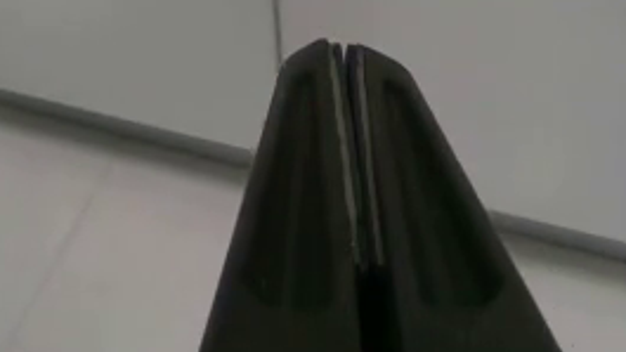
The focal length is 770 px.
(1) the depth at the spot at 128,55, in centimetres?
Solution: Approximately 73.2 centimetres.
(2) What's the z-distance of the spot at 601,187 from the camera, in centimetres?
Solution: Close to 73.1 centimetres.
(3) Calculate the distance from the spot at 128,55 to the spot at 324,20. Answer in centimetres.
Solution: About 21.1 centimetres, straight-line.
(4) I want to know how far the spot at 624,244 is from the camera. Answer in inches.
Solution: Depth: 32.2 inches.
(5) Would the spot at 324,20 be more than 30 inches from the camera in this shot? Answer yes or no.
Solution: no
